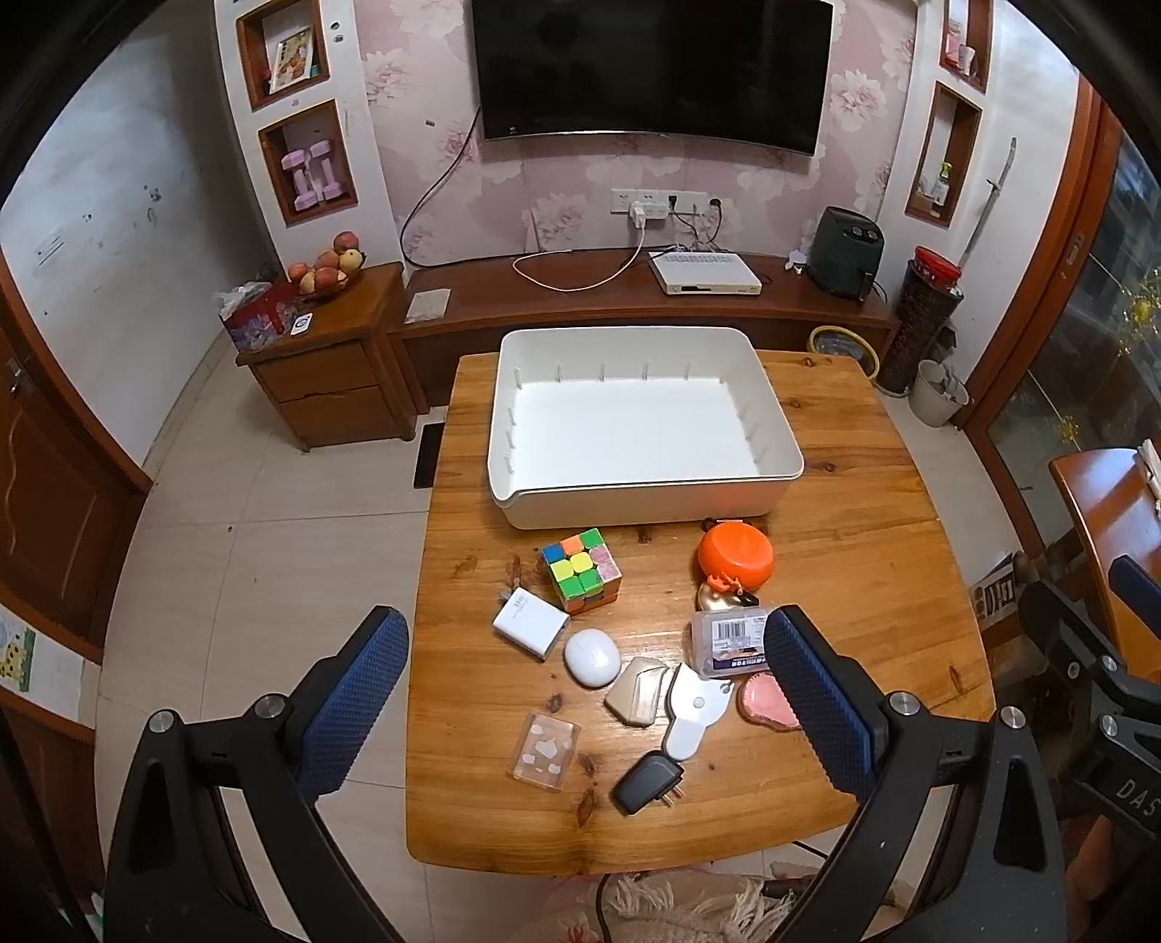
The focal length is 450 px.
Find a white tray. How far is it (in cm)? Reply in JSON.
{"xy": [610, 423], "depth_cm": 54.4}
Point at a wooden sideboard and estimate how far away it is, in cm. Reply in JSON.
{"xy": [490, 302], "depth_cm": 122.9}
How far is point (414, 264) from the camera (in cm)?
137.9
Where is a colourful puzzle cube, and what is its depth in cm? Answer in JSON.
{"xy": [586, 577], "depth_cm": 37.6}
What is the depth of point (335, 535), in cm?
119.8
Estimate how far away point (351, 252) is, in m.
1.08
